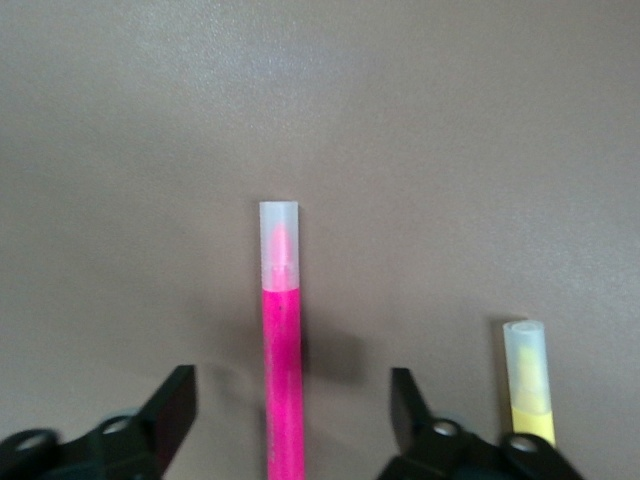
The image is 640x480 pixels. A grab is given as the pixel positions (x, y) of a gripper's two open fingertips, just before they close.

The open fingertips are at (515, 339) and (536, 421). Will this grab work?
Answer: No

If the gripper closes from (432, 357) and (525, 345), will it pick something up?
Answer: No

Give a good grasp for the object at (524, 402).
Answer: [[481, 388], [569, 372]]

